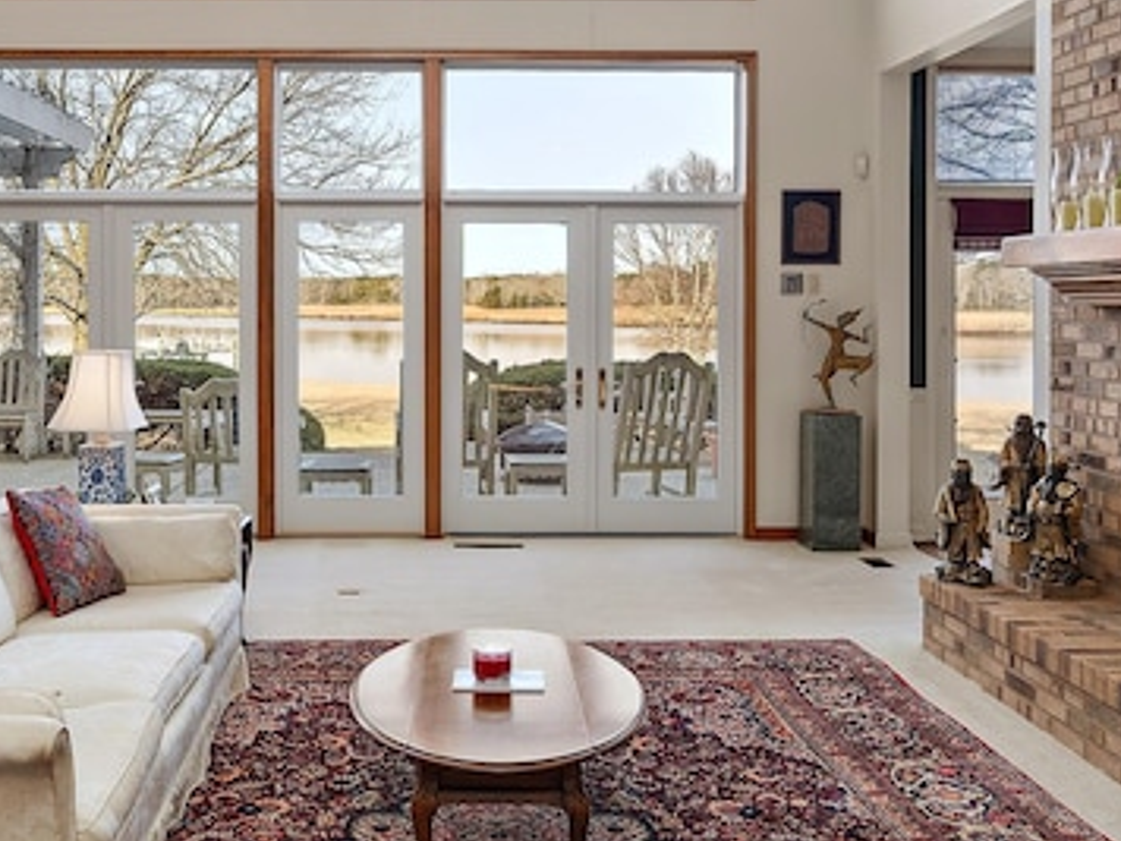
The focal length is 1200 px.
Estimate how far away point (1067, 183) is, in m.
4.42
